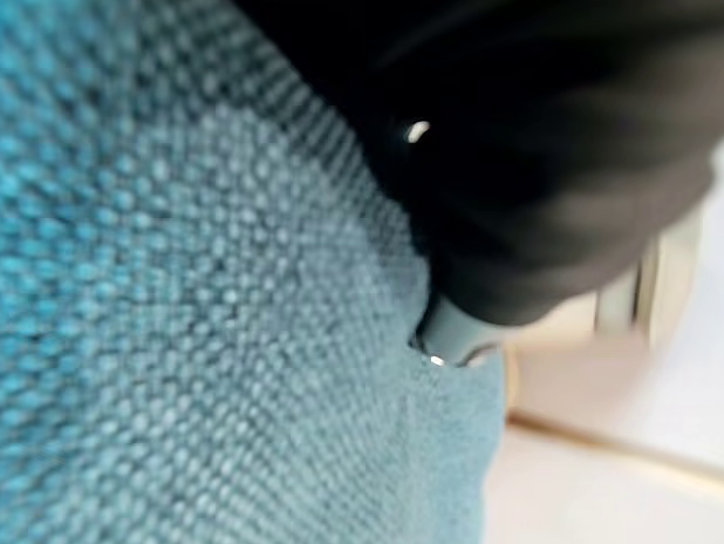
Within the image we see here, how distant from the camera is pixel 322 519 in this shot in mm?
83

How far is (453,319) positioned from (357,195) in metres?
0.041

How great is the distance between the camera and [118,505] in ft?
0.161

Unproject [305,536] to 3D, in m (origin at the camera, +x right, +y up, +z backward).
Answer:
(-0.013, -0.059, -0.078)

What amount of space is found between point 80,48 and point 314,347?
5.6 cm

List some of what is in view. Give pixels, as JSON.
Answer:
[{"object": "teal weave", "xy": [191, 381]}]

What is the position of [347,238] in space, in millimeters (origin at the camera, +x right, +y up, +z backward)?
(-3, 7, -77)

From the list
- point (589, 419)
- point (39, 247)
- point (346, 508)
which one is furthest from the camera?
point (589, 419)

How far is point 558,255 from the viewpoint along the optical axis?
65 millimetres

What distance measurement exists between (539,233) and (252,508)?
0.072 m

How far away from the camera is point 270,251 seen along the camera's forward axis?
64 mm

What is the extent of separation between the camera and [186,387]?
0.056 m

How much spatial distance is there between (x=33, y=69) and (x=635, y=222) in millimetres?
81

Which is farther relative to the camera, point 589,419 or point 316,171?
point 589,419

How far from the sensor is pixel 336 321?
78 millimetres

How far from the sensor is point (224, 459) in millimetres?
61

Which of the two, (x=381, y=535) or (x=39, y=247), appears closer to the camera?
(x=39, y=247)

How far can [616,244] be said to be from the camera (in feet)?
0.198
